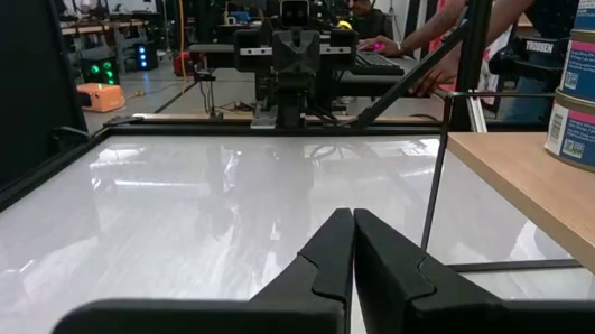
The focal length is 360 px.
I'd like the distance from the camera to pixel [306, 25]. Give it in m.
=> about 0.567 meters
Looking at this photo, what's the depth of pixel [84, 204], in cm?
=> about 48.6 centimeters
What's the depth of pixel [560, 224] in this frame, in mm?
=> about 169 millimeters
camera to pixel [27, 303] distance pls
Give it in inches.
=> about 12.8 inches
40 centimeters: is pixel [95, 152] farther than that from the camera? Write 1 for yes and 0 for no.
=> 1
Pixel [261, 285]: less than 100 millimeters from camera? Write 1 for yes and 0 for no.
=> 0
